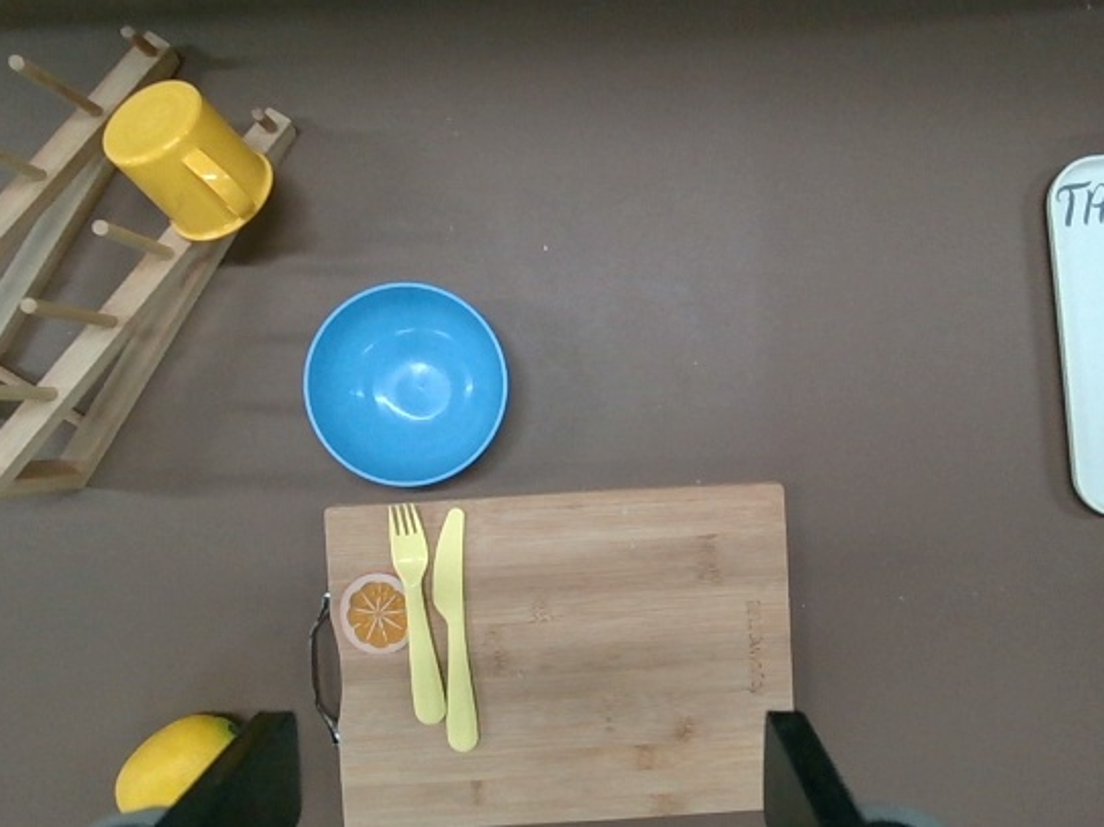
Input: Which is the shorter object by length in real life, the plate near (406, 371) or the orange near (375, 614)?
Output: orange
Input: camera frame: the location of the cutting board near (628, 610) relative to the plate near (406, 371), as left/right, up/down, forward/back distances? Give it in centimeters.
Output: right 15.9, down 17.1, forward 0.2
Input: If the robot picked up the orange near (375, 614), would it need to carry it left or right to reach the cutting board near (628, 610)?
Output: right
